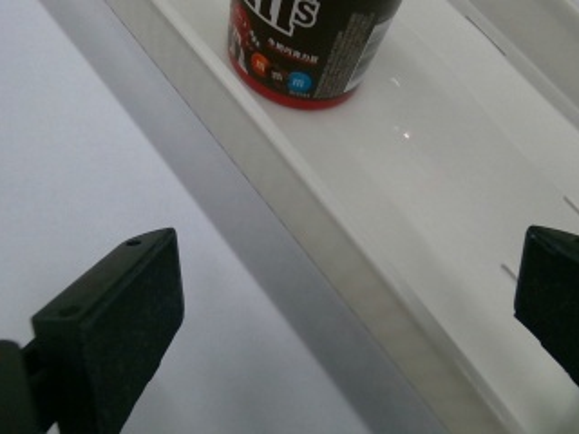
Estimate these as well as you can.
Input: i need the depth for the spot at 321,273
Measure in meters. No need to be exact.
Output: It's roughly 0.15 m from the lens.
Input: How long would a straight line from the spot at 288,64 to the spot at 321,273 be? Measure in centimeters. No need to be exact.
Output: That's roughly 8 cm.
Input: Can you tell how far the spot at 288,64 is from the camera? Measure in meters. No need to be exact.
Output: Its depth is about 0.15 m.
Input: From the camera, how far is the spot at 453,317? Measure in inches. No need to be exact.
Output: It's about 6 in away.
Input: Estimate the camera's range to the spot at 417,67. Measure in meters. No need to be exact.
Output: 0.21 m or so.
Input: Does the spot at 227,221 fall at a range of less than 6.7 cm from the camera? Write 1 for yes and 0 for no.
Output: 0
